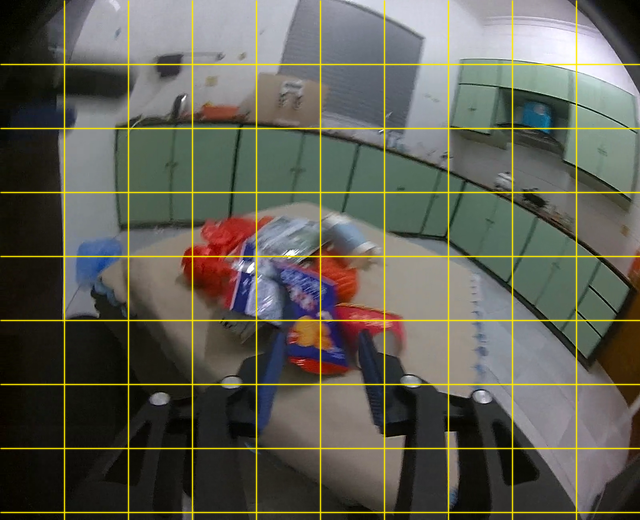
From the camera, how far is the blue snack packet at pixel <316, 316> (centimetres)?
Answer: 24.7 cm.
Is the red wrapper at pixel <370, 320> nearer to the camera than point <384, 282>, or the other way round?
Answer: The red wrapper at pixel <370, 320>.
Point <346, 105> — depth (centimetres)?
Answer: 192.6 cm.
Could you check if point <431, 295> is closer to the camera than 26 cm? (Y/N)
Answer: N.
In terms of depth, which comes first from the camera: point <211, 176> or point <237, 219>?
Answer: Point <237, 219>.
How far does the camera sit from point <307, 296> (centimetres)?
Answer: 25.3 cm.
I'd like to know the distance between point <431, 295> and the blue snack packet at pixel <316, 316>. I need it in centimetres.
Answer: 26.4 cm.
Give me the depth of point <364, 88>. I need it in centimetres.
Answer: 187.1 cm.
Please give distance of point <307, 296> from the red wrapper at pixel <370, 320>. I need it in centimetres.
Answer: 7.5 cm.
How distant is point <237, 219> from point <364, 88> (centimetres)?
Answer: 231.5 cm.
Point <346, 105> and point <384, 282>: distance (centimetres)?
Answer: 219.5 cm.
